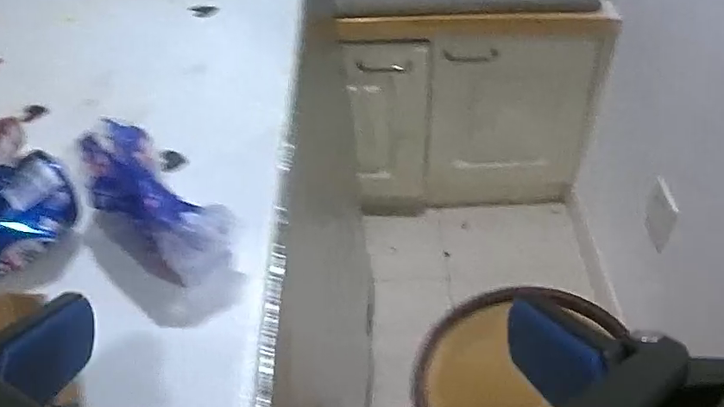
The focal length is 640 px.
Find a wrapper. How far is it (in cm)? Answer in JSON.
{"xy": [151, 206], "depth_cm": 36.2}
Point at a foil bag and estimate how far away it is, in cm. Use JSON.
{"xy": [4, 215], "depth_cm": 39.1}
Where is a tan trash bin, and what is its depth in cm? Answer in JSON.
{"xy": [475, 378], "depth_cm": 71.6}
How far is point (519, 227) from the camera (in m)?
1.402
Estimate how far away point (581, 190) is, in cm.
136.3
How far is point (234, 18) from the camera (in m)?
0.681
